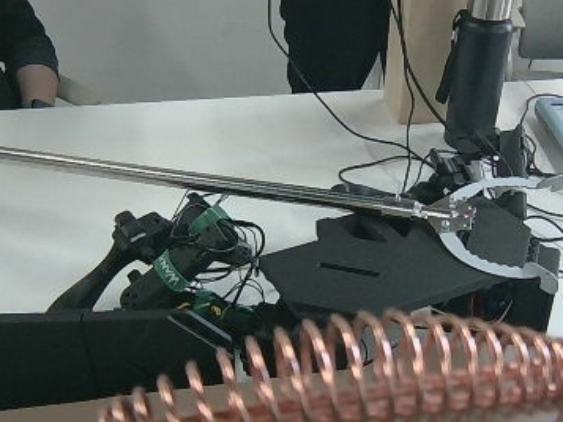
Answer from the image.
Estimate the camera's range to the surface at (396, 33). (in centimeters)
107.0 centimeters, roughly.
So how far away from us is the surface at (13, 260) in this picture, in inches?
33.1 inches, roughly.
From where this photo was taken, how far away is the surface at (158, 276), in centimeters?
Approximately 67.8 centimeters.
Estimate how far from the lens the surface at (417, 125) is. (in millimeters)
That's 1098 millimeters.
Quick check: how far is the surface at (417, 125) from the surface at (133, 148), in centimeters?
Approximately 41.4 centimeters.
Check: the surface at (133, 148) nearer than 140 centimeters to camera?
yep
